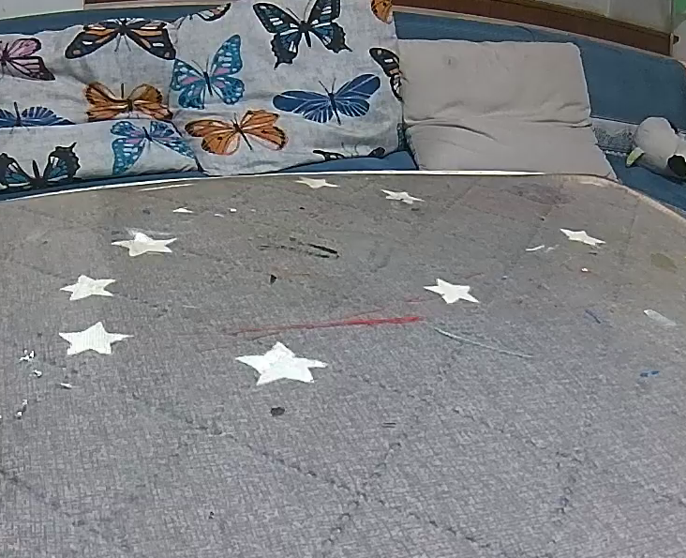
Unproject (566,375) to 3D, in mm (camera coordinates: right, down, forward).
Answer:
(99, 39, 292)

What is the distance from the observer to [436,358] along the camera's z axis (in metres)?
0.29

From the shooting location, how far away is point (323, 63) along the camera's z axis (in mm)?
1579

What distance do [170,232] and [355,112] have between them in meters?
1.27

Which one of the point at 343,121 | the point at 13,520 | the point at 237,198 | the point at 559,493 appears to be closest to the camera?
the point at 13,520

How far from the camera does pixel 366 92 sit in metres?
1.61

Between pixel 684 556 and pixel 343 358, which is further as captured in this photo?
pixel 343 358

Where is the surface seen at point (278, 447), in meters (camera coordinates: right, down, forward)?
(-0.021, 0.057, 0.227)

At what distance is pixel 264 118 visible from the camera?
1535 mm

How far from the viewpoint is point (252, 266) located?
351 millimetres

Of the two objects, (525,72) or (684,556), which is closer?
(684,556)

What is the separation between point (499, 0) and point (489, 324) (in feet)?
6.44

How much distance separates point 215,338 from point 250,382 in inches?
1.37

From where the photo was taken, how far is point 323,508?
20.3 cm

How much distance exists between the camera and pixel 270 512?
0.20m

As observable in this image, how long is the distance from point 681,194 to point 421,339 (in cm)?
158.3

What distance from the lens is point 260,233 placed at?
393mm

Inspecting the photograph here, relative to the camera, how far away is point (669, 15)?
87.20 inches

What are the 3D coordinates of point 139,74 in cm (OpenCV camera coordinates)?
(-43.8, -47.7, 147.4)

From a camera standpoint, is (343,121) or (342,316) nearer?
(342,316)

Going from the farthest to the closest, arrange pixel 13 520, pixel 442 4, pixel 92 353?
pixel 442 4 > pixel 92 353 > pixel 13 520

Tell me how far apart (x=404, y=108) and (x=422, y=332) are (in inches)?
56.68

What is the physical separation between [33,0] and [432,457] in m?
1.75
